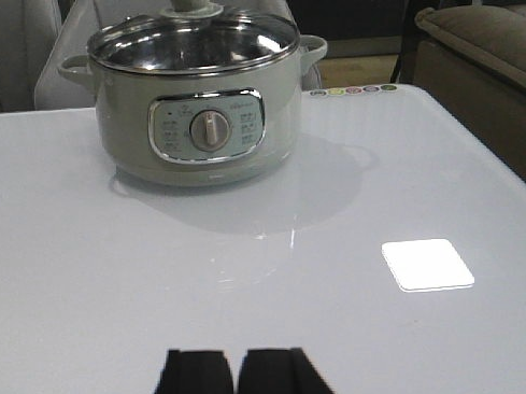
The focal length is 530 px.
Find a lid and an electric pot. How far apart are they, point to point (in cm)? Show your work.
Lid: pixel (225, 53), depth ≈ 55.9 cm
Electric pot: pixel (196, 88), depth ≈ 52.2 cm
Difference across the image ≈ 5.6 cm
Depth difference = 55.9 − 52.2 = 3.7 cm
Straight-line distance = √(difference across the image² + depth difference²) = √(5.6² + 3.7²) = 6.7 cm
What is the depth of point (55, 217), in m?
0.581
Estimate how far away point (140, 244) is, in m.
0.530
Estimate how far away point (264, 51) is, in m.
0.563
